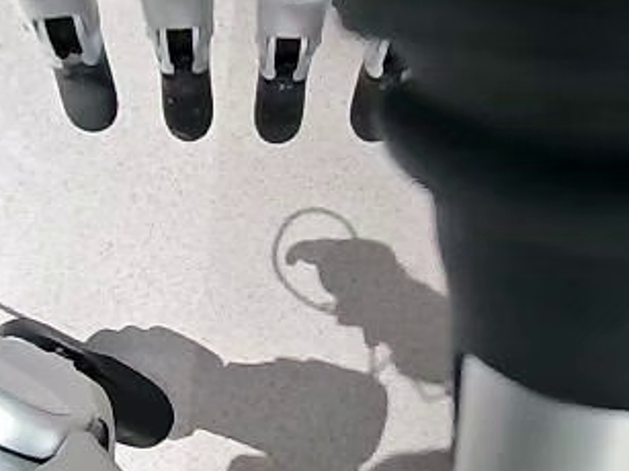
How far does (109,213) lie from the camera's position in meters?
0.643

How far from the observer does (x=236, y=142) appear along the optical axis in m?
0.724

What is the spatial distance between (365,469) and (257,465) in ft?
0.453

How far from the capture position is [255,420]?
0.702 m

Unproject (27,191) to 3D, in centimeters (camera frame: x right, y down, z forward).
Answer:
(-29.0, -4.5, 61.2)

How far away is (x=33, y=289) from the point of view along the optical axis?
605mm

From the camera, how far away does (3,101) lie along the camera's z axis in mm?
610

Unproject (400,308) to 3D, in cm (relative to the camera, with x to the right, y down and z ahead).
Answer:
(10.3, 9.2, 79.2)

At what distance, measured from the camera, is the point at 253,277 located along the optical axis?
716 mm

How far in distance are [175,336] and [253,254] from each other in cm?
13.0

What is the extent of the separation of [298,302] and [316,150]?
178 millimetres

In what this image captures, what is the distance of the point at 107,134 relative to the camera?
25.73 inches

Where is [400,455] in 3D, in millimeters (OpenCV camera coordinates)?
(104, 272, 773)

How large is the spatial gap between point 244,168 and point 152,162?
0.356ft

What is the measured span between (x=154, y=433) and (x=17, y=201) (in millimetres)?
280

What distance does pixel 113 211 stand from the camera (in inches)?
25.42

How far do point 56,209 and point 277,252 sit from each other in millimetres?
251

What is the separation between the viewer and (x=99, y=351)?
62.9cm
